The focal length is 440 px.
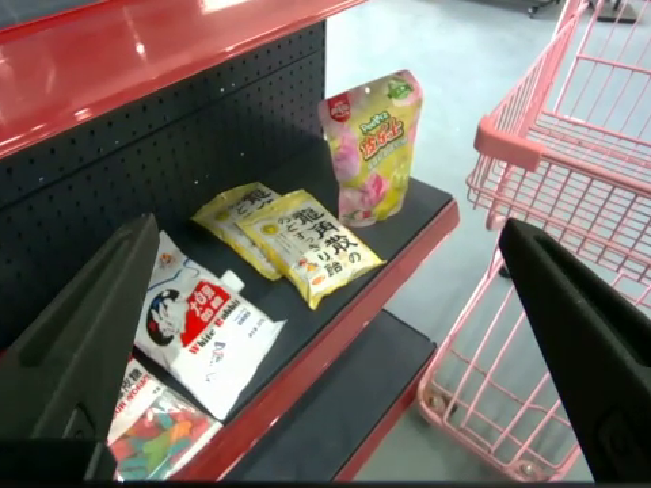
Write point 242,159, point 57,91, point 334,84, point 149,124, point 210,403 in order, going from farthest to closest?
point 334,84 > point 242,159 > point 149,124 > point 210,403 > point 57,91

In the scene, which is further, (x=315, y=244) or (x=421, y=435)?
(x=421, y=435)

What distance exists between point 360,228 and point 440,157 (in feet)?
3.547

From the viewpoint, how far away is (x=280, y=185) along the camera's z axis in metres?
0.732

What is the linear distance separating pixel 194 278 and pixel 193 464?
205 mm

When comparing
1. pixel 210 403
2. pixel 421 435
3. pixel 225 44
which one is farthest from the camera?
pixel 421 435

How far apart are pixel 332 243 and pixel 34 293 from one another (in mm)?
382

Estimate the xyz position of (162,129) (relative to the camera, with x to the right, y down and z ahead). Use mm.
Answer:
(-214, -148, 569)

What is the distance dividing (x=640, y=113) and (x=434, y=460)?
6.114 feet

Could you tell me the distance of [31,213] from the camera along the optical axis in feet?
1.576

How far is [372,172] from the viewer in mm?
625

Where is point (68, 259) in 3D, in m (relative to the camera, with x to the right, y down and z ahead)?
(-0.325, 0.020, 0.540)

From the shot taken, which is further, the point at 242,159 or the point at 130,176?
the point at 242,159

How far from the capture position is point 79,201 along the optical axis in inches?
20.46

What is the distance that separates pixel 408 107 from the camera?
0.623 metres

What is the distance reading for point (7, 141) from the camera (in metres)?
0.164

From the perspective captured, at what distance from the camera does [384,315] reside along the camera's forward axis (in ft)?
3.335

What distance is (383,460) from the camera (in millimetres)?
869

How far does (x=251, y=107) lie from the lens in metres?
0.673

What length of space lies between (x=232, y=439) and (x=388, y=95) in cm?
47.0

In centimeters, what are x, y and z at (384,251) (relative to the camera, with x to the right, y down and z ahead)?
(8.0, 1.2, 62.9)

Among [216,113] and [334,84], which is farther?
[334,84]

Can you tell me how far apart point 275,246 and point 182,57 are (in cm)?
40.6
